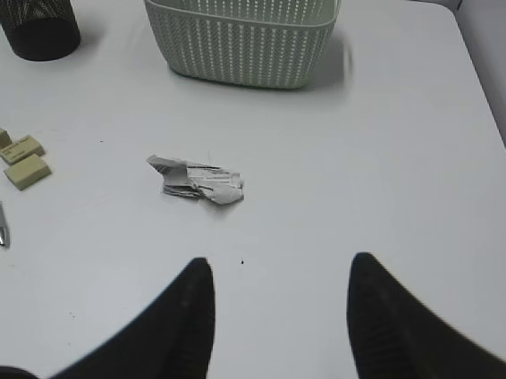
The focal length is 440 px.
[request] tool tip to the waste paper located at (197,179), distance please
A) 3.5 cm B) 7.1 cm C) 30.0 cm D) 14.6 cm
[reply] C
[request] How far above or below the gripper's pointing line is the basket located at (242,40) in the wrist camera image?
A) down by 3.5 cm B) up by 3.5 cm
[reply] B
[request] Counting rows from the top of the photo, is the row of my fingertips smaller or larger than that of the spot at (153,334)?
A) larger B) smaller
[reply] B
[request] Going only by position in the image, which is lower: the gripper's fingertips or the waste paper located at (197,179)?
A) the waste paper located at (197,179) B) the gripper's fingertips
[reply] B
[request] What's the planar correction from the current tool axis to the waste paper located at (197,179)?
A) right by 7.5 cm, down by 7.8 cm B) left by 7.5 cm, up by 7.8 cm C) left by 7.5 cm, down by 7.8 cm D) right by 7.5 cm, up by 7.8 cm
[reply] C
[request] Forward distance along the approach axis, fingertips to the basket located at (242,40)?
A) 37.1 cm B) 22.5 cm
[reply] A
